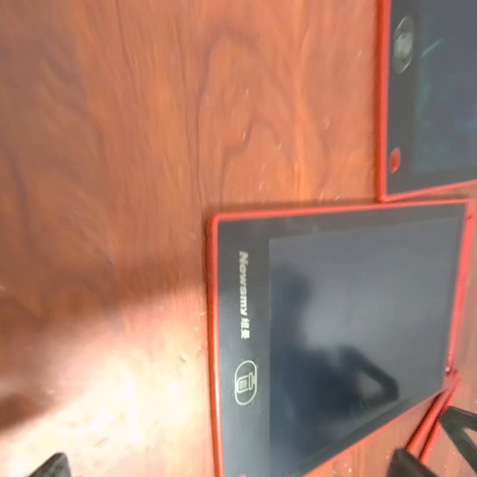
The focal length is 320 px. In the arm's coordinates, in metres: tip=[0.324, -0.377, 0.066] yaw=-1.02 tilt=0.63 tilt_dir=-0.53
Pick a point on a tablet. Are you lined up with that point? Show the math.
Tablet: at (337, 296)
Where the gripper would land, going straight down: (172, 389)
Error right in the image ≈ 0.094 m
Error up in the image ≈ 0.025 m
Image right, in the arm's axes = (cos(yaw), sin(yaw)) = (cos(-1.02), sin(-1.02)) = (0.523, -0.852)
Image up, in the arm's axes = (-sin(yaw), cos(yaw)) = (0.852, 0.523)
Move = error right × image right + error up × image up = 0.094 × (0.523, -0.852) + 0.025 × (0.852, 0.523) = (0.070, -0.067) m
Target = tip + move = (0.324, -0.377) + (0.070, -0.067) = (0.394, -0.444) m
Length of the move = √(0.070² + (-0.067)²) = 0.097 m
Lined up (within 0.02 m)? 0.097 ≥ 0.02, so no
